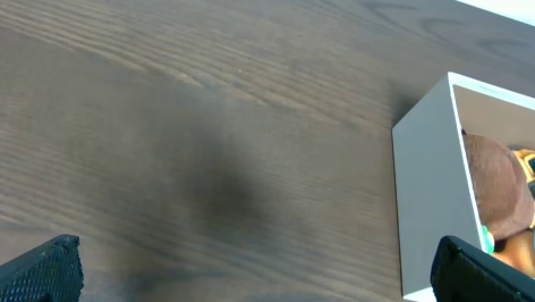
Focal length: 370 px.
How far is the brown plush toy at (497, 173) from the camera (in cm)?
31.0
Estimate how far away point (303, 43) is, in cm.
47.6
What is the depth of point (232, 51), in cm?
43.8
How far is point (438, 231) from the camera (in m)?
0.296
